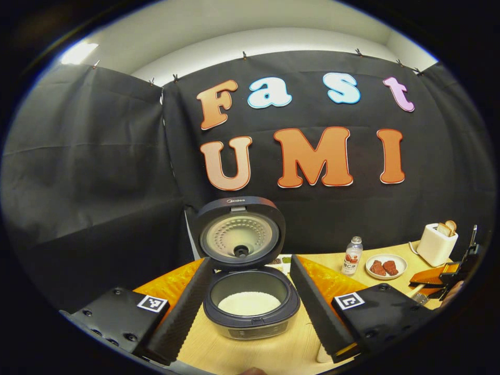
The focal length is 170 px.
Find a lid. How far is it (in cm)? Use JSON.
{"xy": [239, 229], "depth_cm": 41.6}
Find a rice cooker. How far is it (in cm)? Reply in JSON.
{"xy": [237, 293], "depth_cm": 44.3}
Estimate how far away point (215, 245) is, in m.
0.434
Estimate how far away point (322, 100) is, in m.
0.651
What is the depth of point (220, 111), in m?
0.892
